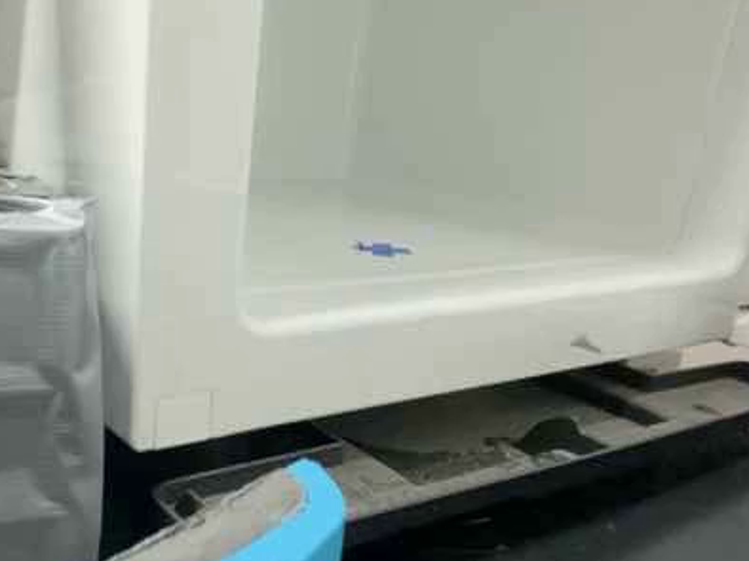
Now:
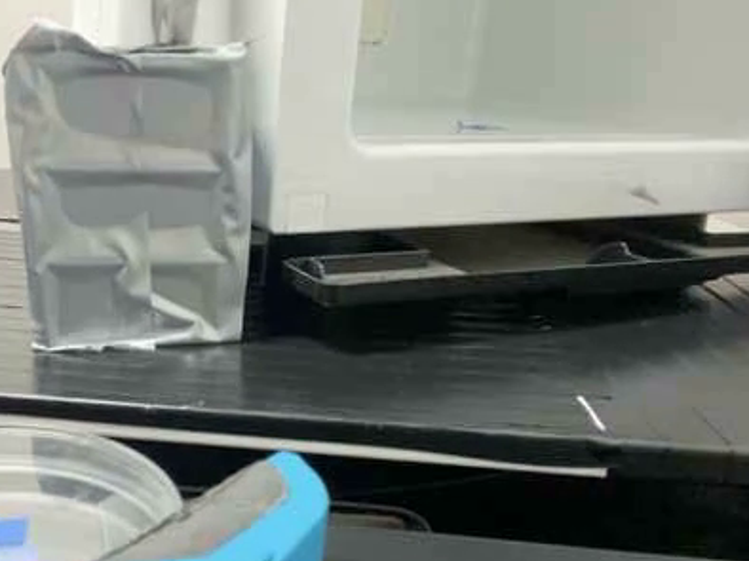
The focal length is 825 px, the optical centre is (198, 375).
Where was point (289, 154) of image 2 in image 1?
[157, 346]
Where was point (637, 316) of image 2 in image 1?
[599, 514]
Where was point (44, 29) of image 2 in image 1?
out of view
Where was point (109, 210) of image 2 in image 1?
out of view
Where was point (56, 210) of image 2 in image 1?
out of view
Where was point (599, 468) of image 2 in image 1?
out of view
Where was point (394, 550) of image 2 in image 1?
out of view
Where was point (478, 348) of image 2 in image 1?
out of view
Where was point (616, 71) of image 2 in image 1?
[516, 164]
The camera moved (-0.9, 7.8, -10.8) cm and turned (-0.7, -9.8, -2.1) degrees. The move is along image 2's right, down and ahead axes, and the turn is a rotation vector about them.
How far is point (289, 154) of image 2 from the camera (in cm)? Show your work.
Match in image 1: (157, 346)
Lens distortion: small
With the camera's turn undone = (157, 346) rotated by (0.7, 9.8, 2.1) degrees = (300, 337)
Parallax in y = 337 − 154 = 183 px
Pixels from centre = 337 − 375 = -38 px
Depth = (focal length × move down − pixels from centre × move ahead) / parallax = (825 × 7.8 − (-38) × (-10.8)) / 183 = (6435 − 410.4) / 183 = 6024.6 / 183 = 32.9 cm
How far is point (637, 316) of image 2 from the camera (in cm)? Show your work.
Match in image 1: (599, 514)
Lens distortion: small
With the camera's turn undone = (599, 514) rotated by (0.7, 9.8, 2.1) degrees = (784, 537)
Parallax in y = 537 − 316 = 221 px
Pixels from centre = 537 − 375 = 162 px
Depth = (focal length × move down − pixels from centre × move ahead) / parallax = (825 × 7.8 − 162 × (-10.8)) / 221 = (6435 − (-1749.6)) / 221 = 8184.6 / 221 = 37.0 cm
